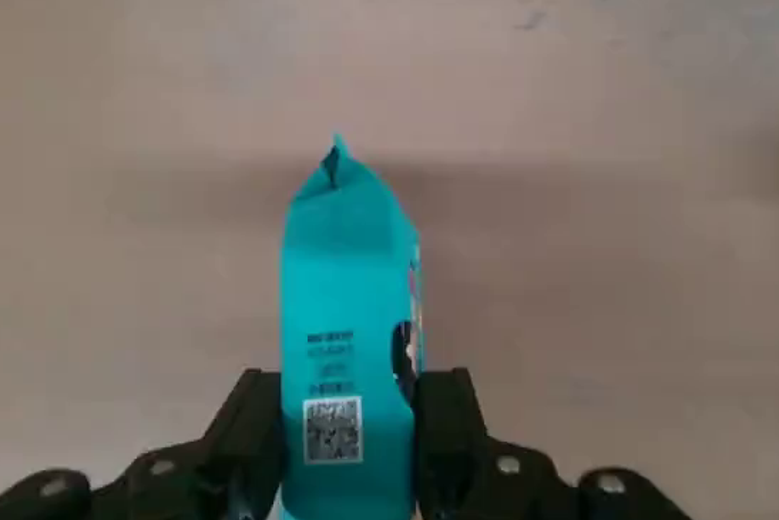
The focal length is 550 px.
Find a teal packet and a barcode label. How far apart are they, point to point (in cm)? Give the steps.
Teal packet: at (351, 328), depth ≈ 12.0 cm
Barcode label: at (332, 419), depth ≈ 11.6 cm
Difference across the image ≈ 1.9 cm
Depth difference = 12.0 − 11.6 = 0.4 cm
Total distance = √(difference across the image² + depth difference²) = √(1.9² + 0.4²) = 1.9 cm
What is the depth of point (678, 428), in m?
0.29
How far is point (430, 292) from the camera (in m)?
0.27
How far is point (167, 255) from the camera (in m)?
0.26
